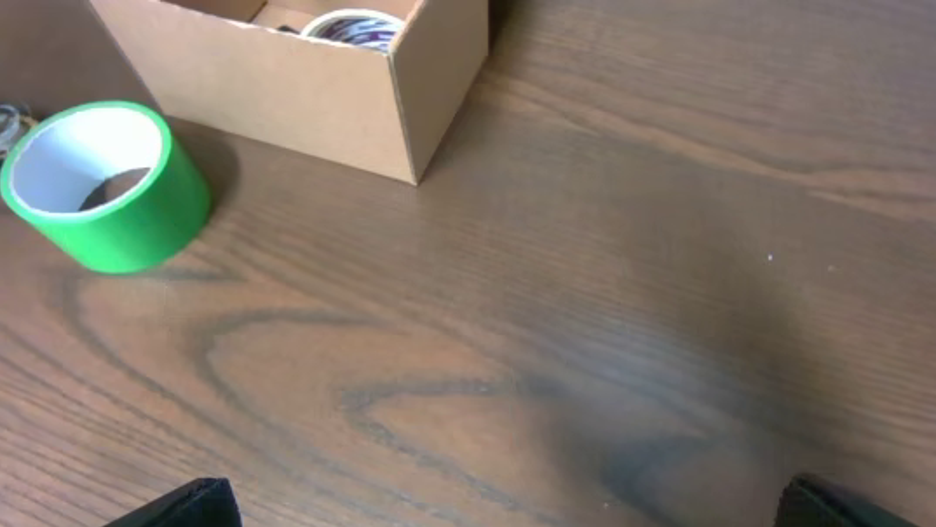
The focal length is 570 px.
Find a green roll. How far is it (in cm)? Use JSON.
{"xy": [103, 140], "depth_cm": 33.9}
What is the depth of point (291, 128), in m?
0.35
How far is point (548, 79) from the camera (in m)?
0.41
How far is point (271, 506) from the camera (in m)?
0.27
